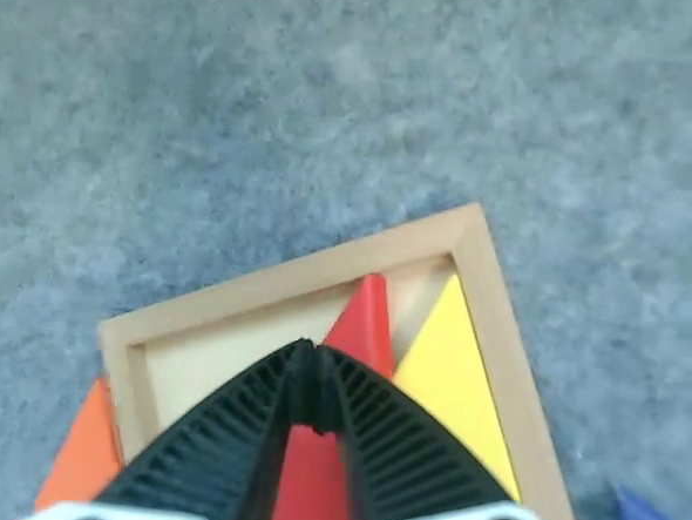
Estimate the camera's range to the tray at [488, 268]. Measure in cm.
13.1
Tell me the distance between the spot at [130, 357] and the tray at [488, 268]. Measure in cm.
11.1
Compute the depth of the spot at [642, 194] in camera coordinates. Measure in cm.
12.5
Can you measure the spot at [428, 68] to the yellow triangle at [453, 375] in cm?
8.2
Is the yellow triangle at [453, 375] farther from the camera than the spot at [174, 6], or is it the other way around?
spot at [174, 6]
